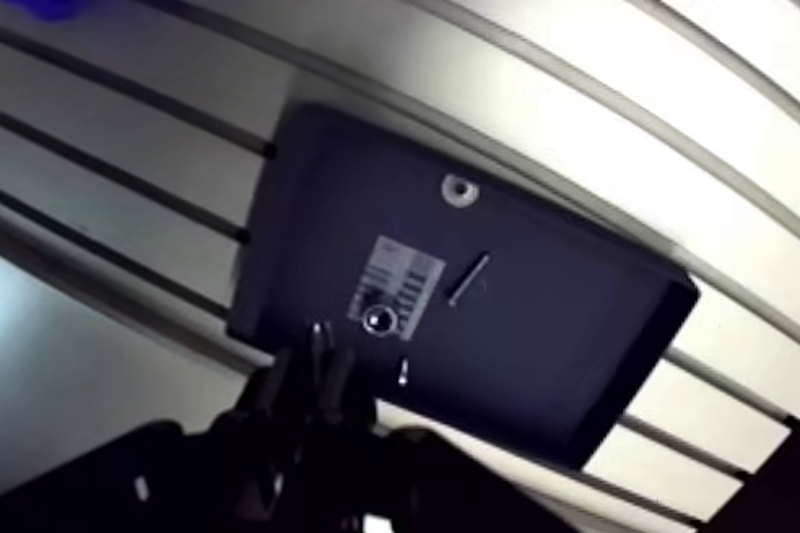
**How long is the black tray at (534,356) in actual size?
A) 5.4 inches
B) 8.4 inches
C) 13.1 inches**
B

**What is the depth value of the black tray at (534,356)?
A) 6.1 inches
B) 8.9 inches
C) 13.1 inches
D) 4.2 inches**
C

